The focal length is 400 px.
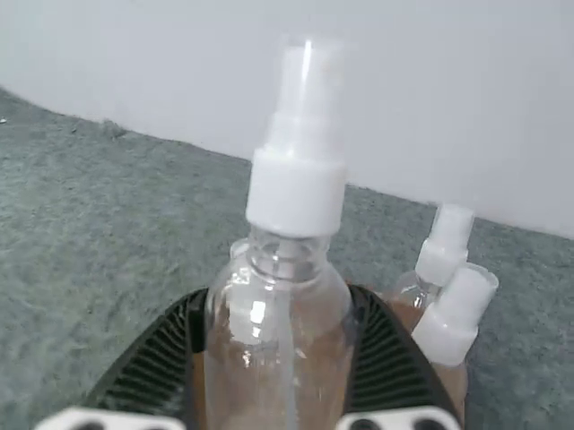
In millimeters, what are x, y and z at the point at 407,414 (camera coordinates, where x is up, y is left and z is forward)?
(-38, -21, 77)

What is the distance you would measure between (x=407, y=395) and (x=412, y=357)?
11 millimetres

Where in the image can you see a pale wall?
(431,81)

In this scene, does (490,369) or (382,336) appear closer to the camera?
(382,336)

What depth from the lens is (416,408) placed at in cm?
7.9

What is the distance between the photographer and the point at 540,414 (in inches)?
10.35

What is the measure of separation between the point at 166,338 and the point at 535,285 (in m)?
0.343

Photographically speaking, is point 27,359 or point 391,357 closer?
point 391,357

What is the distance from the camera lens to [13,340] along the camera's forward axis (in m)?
0.293

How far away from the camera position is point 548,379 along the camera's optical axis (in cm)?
28.2

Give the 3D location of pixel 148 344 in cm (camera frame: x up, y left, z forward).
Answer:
(-3.0, 3.4, 9.5)

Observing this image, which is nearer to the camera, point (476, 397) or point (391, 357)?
point (391, 357)

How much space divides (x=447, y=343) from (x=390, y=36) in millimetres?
298

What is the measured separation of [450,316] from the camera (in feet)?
0.570

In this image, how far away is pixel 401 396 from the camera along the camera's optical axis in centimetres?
8.3

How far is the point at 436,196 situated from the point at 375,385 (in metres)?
0.407

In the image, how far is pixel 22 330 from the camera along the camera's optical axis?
0.300 m

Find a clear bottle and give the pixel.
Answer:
[269, 354]

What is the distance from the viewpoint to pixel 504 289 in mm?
341
